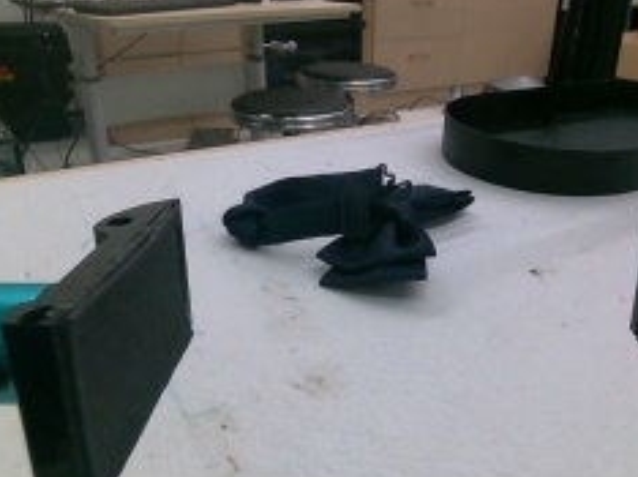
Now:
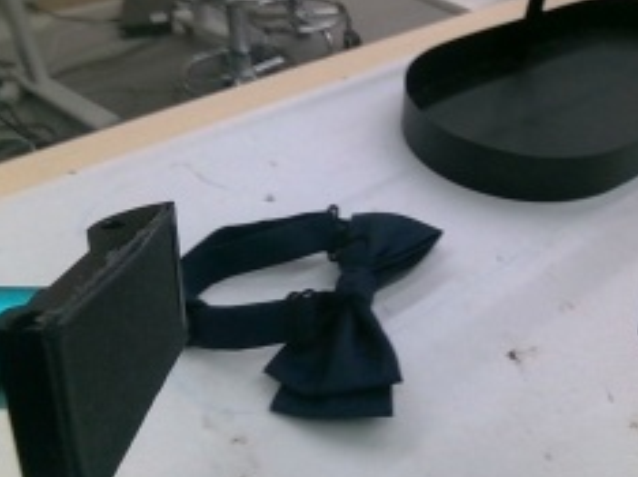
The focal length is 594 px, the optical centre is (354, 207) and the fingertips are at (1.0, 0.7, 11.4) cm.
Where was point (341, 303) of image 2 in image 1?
[385, 217]
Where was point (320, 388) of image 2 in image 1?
[364, 261]
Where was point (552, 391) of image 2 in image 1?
[568, 292]
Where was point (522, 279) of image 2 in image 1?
[543, 233]
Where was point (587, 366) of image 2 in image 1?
[600, 281]
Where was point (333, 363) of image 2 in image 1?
[376, 248]
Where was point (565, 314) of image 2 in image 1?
[581, 254]
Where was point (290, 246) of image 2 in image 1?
[343, 191]
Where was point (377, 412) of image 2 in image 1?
[413, 277]
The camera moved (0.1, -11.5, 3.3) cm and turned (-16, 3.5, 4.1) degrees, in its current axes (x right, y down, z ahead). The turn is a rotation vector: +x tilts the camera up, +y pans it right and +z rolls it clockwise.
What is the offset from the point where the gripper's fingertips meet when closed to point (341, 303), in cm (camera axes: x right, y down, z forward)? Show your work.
In image 1: (385, 217)
Lens distortion: small
Without the rotation = (385, 217) rotated by (16, -3.5, -4.1) degrees = (343, 47)
Disparity in y = 47 - 303 = -256 px
Pixels from centre = 47 - 207 = -160 px
Depth = (focal length × move down - pixels from centre × move ahead) / disparity = (594 × (-11.5) - (-160) × 3.3) / (-256) = (-6831 - (-528)) / (-256) = -6303 / (-256) = 24.6 cm
Right of the camera = (x - centre x) × depth / focal length = (341 - 354) × 24.6 / 594 = -0.5 cm
Down from the camera = (y - centre y) × depth / focal length = (303 - 207) × 24.6 / 594 = 4.0 cm
From the fingertips = (right, down, depth) - fingertips = (-0.5, 4.0, 24.6) - (1.0, 0.7, 11.4) = (-1.5, 3.3, 13.2) cm
If I closed now, would that point be between the fingertips? no
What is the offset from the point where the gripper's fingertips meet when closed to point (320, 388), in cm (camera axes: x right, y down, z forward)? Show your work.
In image 1: (364, 261)
Lens distortion: small
Without the rotation = (364, 261) rotated by (16, -3.5, -4.1) degrees = (325, 94)
Disparity in y = 94 - 388 = -294 px
Pixels from centre = 94 - 207 = -113 px
Depth = (focal length × move down - pixels from centre × move ahead) / disparity = (594 × (-11.5) - (-113) × 3.3) / (-294) = (-6831 - (-372.9)) / (-294) = -6458.1 / (-294) = 22.0 cm
Right of the camera = (x - centre x) × depth / focal length = (320 - 354) × 22.0 / 594 = -1.3 cm
Down from the camera = (y - centre y) × depth / focal length = (388 - 207) × 22.0 / 594 = 6.7 cm
From the fingertips = (right, down, depth) - fingertips = (-1.3, 6.7, 22.0) - (1.0, 0.7, 11.4) = (-2.3, 6.0, 10.6) cm
If I closed now, would that point be between the fingertips? no
